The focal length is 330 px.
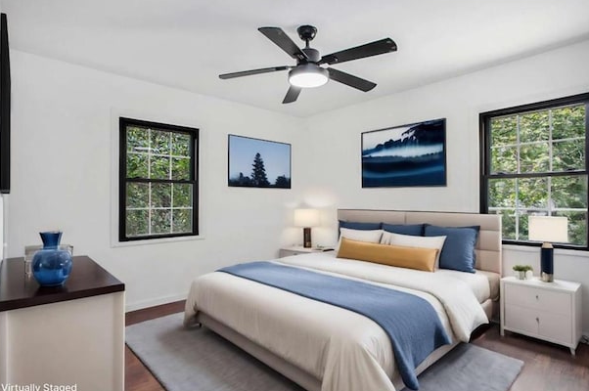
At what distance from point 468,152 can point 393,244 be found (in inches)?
52.9

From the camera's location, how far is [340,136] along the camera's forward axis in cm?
506

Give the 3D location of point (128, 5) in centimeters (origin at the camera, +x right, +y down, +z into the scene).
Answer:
(-118, -136, 240)

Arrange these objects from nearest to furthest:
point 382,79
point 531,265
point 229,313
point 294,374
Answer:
1. point 294,374
2. point 229,313
3. point 531,265
4. point 382,79

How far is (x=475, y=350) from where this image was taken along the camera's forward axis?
2702 millimetres

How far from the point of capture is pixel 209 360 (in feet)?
8.51

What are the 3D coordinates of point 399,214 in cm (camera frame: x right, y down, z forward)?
(133, 24, 415)

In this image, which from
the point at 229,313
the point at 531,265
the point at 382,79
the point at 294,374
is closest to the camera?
the point at 294,374

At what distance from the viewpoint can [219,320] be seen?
276cm

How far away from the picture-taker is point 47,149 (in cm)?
326

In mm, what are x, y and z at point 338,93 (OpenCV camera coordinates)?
(573, -1336, 4339)

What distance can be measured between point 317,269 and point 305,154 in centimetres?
269

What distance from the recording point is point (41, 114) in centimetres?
323

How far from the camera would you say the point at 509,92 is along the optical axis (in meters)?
3.37

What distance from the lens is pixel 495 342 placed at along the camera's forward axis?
2.91 meters

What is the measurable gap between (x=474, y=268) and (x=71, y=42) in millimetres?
4399

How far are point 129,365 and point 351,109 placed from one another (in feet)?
13.3

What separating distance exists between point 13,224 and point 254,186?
277 cm

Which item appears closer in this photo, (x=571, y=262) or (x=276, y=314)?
(x=276, y=314)

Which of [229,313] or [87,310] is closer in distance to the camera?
[87,310]

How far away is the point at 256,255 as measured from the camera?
496 centimetres

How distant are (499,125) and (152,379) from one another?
4.02 meters

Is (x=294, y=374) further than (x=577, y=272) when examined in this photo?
No
